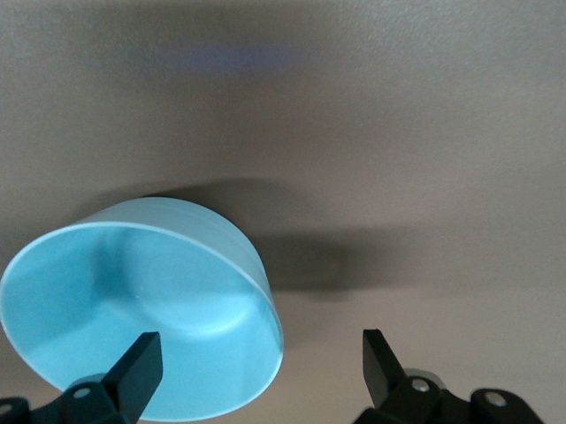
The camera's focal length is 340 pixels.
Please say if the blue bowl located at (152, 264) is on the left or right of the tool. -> Left, no doubt.
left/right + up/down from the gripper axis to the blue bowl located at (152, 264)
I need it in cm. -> Move the gripper 5.9 centimeters left and 3.1 centimeters up.
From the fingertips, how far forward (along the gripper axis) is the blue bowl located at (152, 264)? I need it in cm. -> 1.9 centimeters along the approach axis.
